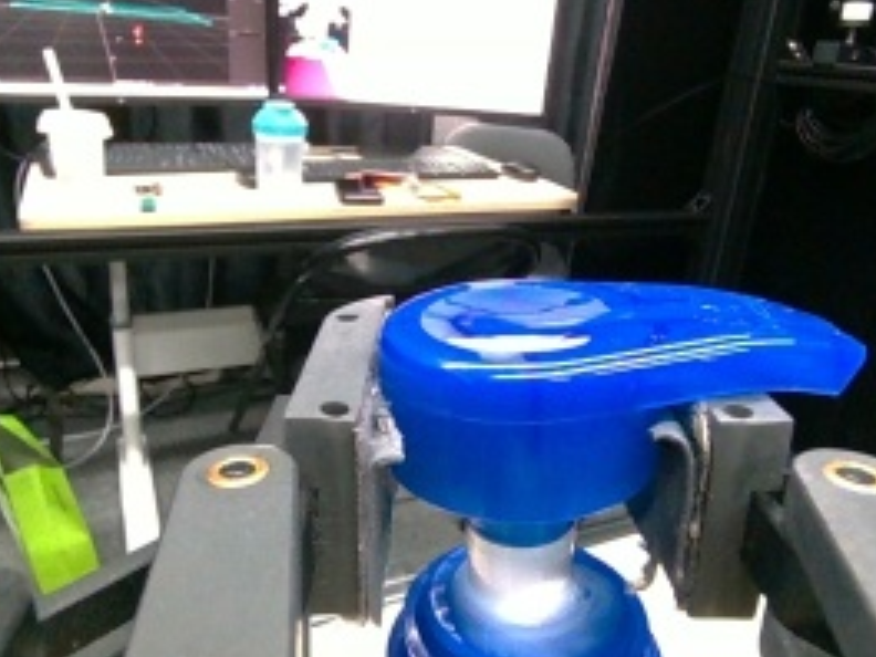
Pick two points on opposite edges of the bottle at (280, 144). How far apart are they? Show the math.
True size ~ 14.3 cm
Edges: (280, 101), (280, 187)
Apparent size = 187 - 101 = 86 px
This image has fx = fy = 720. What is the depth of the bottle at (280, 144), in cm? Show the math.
Depth = focal length * true size / apparent size = 720 * 14.3 / 86 = 119.7 cm
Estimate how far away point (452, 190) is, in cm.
136.1
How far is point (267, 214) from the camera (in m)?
1.13
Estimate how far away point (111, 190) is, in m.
1.19
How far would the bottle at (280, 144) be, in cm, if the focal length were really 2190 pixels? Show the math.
Depth = focal length * true size / apparent size = 2190 * 14.3 / 86 = 364.2 cm
